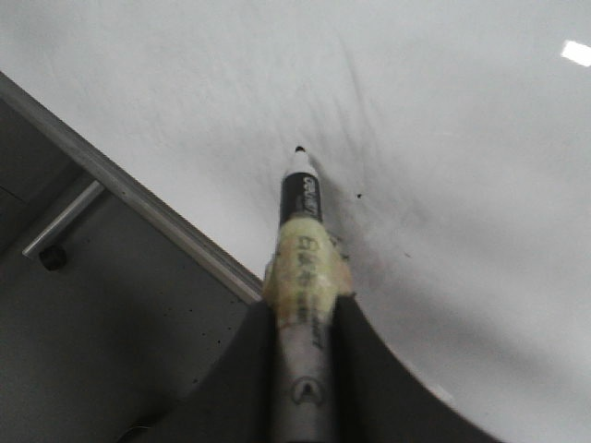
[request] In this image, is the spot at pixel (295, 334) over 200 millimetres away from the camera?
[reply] No.
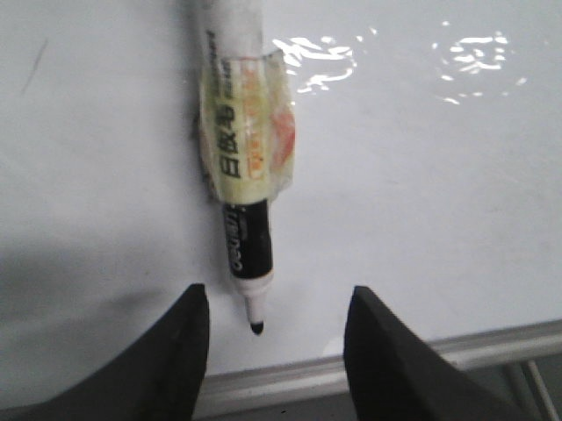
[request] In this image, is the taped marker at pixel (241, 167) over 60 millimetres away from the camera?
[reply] Yes.
